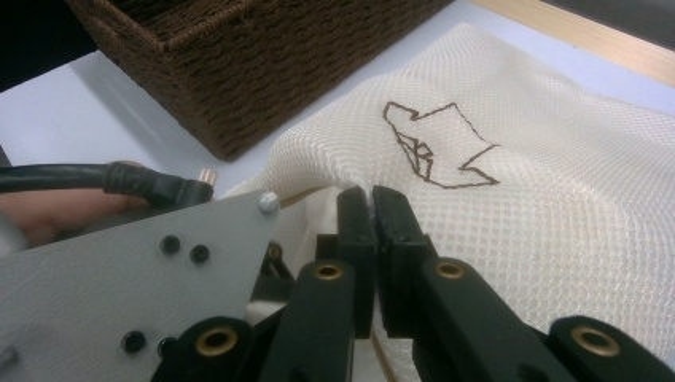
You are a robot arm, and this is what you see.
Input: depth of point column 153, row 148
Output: 315 mm.
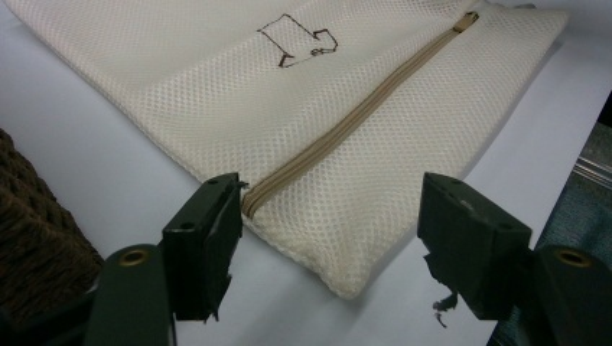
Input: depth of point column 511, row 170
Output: 193 mm.
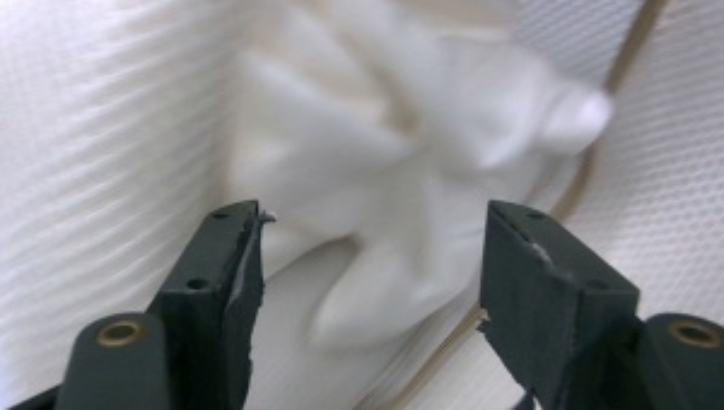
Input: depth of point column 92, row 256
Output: 90 mm.
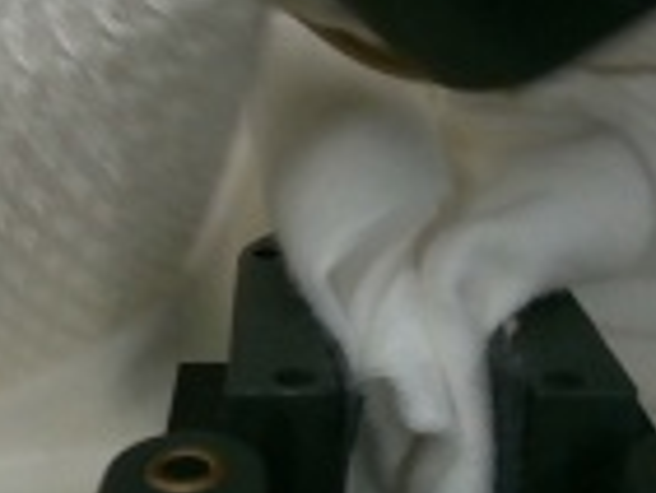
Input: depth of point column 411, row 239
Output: 88 mm.
